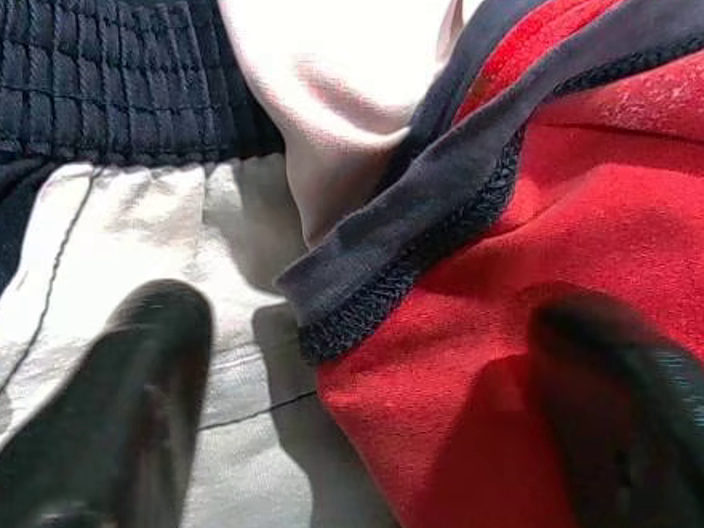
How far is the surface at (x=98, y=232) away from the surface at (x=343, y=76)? 4.9 cm
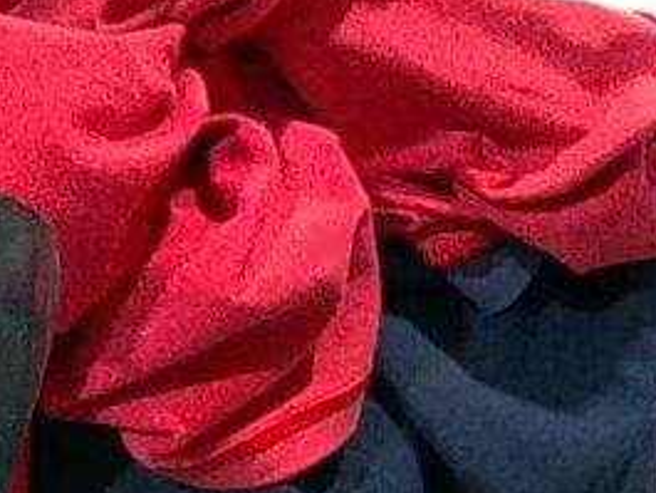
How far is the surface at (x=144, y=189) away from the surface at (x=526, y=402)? 12.1 cm
